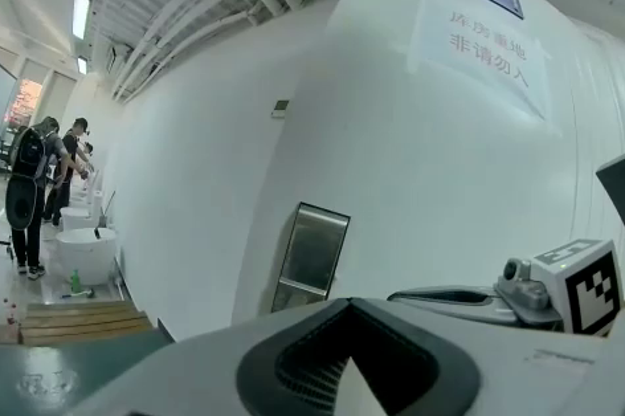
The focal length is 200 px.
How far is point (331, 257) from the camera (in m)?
0.259
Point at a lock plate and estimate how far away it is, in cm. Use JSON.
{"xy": [311, 255], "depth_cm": 25.9}
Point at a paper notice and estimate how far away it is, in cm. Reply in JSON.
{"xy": [478, 53], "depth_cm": 27.3}
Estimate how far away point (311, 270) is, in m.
0.257
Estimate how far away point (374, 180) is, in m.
0.267
